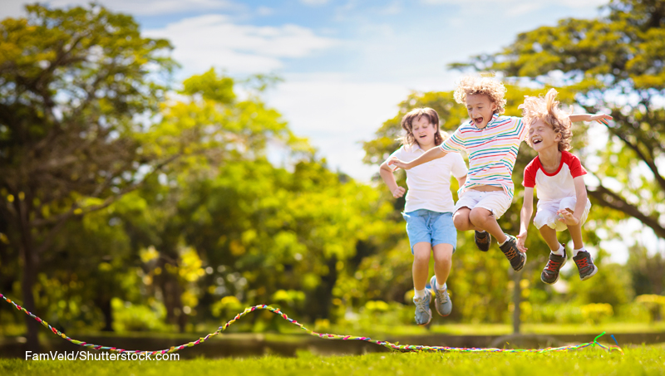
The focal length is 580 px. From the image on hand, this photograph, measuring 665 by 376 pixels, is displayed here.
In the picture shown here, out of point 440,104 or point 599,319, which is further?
point 599,319

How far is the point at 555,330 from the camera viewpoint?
17.9 m

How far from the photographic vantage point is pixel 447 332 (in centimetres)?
1775

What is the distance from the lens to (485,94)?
5469 mm

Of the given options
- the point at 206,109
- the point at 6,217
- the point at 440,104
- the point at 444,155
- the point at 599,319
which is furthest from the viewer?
the point at 599,319

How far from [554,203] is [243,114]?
47.9ft

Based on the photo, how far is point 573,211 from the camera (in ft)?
17.4

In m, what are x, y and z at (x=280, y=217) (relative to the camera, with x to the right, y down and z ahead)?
(-1.79, 1.00, 19.78)

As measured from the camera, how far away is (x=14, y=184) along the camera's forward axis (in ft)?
47.4

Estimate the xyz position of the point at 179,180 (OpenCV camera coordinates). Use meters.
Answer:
(-5.38, -0.26, 20.17)

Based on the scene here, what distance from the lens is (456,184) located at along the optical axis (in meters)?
13.0

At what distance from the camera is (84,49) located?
1424 cm

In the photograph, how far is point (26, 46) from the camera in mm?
13625

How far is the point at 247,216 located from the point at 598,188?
1164 cm

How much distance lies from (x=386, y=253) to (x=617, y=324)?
29.2 ft

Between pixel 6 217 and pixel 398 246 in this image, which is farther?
pixel 398 246

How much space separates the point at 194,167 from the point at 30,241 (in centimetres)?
500

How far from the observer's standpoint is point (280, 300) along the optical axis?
2103 cm

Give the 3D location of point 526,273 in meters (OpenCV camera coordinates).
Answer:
(6.10, 2.69, 18.08)

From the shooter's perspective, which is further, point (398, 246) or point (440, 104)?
point (398, 246)

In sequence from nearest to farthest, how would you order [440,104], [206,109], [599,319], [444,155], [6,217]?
[444,155]
[440,104]
[6,217]
[206,109]
[599,319]

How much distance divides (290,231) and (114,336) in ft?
22.0

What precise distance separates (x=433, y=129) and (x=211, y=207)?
15283 mm
